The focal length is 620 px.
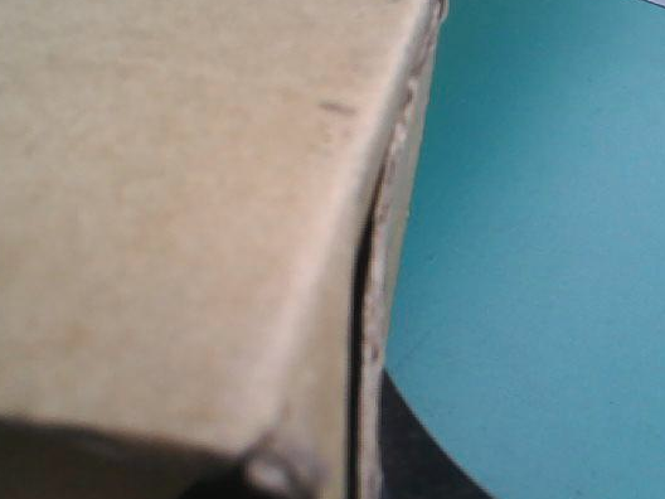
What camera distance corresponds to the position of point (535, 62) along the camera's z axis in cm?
36.5

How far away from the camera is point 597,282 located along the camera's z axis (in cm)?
28.2

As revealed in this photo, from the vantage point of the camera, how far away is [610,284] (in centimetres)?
28.2

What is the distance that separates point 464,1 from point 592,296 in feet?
0.708

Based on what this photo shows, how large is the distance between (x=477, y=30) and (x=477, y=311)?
0.639 feet

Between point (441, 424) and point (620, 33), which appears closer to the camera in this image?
point (441, 424)

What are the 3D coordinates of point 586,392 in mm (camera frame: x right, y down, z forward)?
(102, 57, 254)

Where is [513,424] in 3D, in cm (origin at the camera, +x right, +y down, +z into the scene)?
(7.0, 6.8, 24.6)

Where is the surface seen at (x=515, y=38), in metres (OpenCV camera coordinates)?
(0.110, -0.127, 0.376)

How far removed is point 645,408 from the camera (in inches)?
9.88

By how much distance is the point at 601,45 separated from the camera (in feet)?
1.223

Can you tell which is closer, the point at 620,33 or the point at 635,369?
the point at 635,369

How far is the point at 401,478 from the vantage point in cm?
7.8

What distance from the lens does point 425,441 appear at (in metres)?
0.088

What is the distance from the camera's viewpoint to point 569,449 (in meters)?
0.241

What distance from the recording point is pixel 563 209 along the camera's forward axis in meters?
0.305

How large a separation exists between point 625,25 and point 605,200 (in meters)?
0.143

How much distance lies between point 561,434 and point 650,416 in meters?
0.038

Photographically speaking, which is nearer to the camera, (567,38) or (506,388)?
(506,388)

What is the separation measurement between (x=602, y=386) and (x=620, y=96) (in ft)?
0.578
